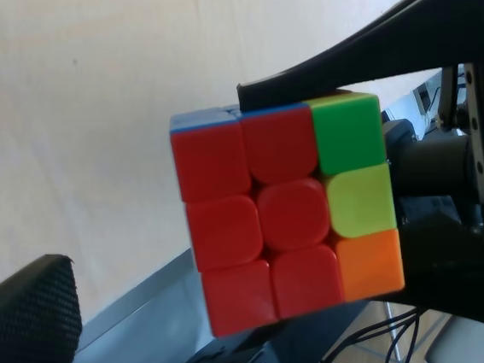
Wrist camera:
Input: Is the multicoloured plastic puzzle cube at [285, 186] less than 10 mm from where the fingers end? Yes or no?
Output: no
